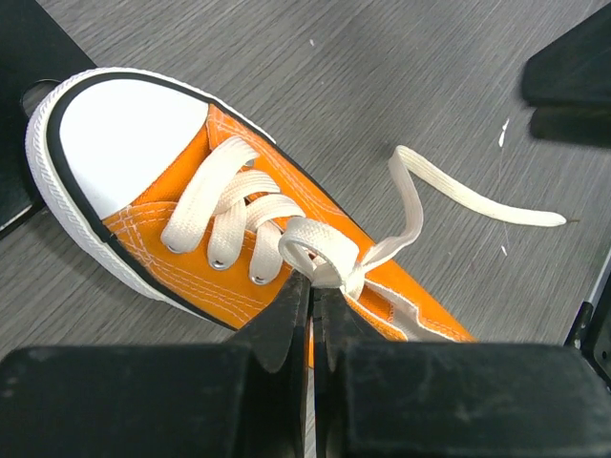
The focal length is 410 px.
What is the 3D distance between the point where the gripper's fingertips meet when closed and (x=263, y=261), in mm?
19

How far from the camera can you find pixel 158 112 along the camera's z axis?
6.16 inches

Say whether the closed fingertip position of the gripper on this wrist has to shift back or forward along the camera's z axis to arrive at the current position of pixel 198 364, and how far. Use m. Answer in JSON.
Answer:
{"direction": "back", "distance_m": 0.114}

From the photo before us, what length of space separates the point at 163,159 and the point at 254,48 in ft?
0.342

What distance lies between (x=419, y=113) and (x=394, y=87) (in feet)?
0.080

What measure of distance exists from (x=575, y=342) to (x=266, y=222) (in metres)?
0.296

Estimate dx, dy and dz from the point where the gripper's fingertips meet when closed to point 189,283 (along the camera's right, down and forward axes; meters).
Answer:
(-0.045, 0.002, 0.009)

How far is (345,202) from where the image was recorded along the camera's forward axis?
23.9 centimetres

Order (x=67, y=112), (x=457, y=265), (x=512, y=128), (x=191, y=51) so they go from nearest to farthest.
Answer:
(x=67, y=112)
(x=191, y=51)
(x=457, y=265)
(x=512, y=128)

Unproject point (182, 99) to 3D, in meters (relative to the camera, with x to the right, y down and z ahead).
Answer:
(-0.048, -0.051, 0.164)

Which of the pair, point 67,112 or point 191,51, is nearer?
point 67,112

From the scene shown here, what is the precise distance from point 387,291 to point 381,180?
0.315 feet

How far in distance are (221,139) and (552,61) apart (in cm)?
11.6

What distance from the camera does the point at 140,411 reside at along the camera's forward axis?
0.031 metres

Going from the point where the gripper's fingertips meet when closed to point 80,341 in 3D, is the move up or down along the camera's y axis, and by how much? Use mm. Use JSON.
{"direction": "down", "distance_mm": 28}

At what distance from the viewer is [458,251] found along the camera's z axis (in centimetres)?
27.5

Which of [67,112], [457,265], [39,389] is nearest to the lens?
[39,389]

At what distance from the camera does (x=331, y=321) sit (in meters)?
0.097

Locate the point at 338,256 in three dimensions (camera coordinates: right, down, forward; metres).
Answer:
(0.010, 0.008, 0.118)

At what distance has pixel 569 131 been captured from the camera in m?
0.167

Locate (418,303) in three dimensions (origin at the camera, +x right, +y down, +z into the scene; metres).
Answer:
(0.055, 0.036, 0.197)

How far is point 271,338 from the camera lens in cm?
8.6

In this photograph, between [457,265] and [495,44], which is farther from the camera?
[495,44]

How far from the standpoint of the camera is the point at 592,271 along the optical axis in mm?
342

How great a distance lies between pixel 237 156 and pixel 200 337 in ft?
0.299

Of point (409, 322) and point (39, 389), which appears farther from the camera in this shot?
point (409, 322)

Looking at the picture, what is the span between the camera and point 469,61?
299mm
